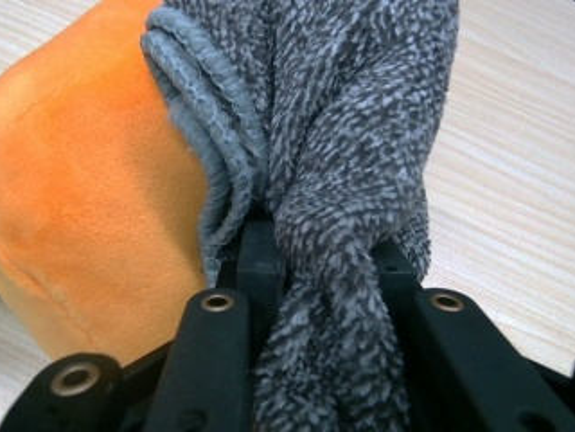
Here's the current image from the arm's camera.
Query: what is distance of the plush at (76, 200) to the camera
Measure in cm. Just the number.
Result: 11.1
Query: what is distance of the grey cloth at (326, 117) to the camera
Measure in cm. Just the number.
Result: 8.4
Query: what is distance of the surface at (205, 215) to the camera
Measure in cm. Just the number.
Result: 9.5
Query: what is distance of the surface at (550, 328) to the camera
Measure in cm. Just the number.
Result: 20.4
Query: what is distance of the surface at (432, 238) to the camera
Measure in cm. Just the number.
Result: 21.7
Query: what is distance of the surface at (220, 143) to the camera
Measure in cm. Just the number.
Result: 8.8
